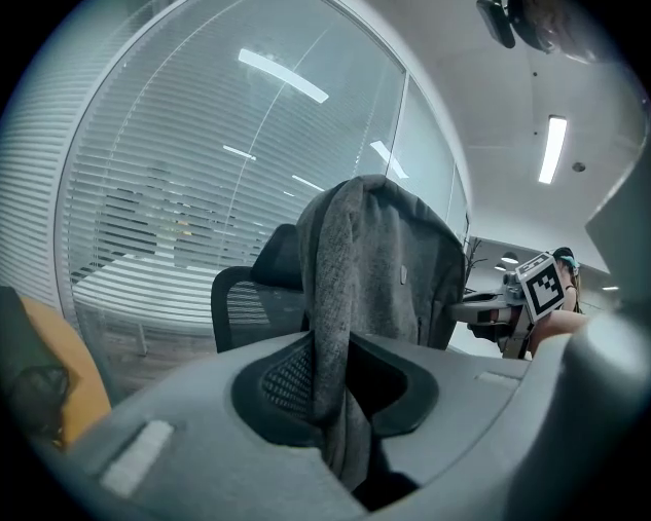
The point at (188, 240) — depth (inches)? 12.8 in
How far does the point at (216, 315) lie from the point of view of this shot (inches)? 13.1 in
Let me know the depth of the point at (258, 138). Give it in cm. 34.9 cm
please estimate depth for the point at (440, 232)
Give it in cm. 18.5 cm
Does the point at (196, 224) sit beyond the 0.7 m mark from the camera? no
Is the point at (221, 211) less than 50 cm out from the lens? yes
